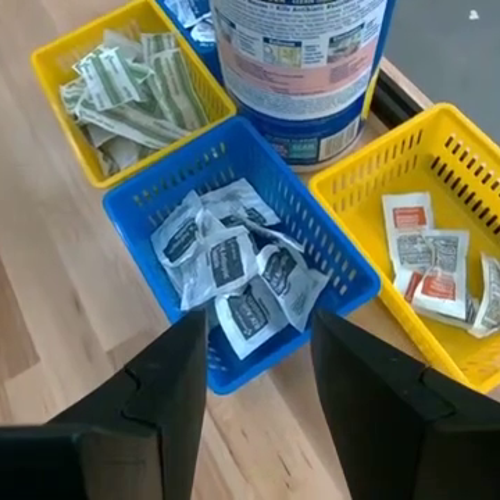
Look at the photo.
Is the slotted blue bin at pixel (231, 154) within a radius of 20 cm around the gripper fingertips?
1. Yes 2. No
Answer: 2
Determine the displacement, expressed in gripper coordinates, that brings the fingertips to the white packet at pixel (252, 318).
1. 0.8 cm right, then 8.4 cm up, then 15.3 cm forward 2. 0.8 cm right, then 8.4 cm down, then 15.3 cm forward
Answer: 2
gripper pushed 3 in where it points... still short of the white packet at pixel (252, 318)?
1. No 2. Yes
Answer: 2
